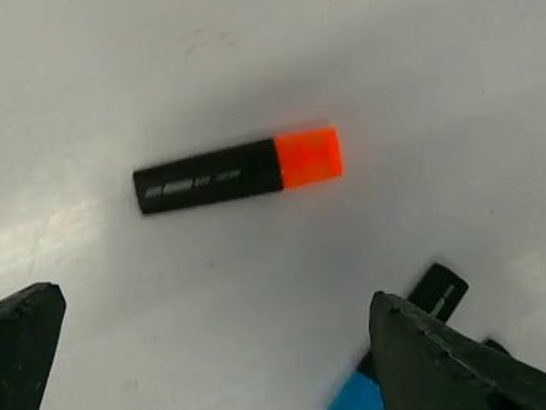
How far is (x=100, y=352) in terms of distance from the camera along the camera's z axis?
0.290 metres

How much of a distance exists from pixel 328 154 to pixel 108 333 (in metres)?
0.146

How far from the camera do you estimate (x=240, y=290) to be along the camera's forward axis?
0.987ft

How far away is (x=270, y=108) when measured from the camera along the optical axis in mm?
298

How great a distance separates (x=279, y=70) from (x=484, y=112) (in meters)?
0.115

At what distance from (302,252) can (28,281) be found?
0.143m

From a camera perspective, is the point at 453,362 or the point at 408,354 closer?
the point at 453,362

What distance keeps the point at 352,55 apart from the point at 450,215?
0.102m

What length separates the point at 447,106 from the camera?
12.42 inches

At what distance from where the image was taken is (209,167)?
281mm

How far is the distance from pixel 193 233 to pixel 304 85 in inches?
3.76

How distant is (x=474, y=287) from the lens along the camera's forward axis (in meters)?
0.324

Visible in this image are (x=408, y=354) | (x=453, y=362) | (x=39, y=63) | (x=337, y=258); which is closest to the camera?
(x=453, y=362)

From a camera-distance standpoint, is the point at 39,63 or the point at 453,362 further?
the point at 39,63

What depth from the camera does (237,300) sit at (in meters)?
0.301

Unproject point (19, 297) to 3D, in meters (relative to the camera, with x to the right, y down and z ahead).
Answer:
(-0.059, 0.021, 0.128)

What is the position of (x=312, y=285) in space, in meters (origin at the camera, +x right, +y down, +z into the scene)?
(0.021, 0.044, 0.308)

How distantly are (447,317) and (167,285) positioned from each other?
15.2 centimetres

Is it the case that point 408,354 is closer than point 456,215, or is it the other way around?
point 408,354

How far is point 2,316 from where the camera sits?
113 mm

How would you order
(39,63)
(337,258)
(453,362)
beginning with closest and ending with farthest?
(453,362) → (39,63) → (337,258)

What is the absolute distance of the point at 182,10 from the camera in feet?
0.944

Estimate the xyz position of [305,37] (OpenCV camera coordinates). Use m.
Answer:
(0.016, -0.086, 0.300)
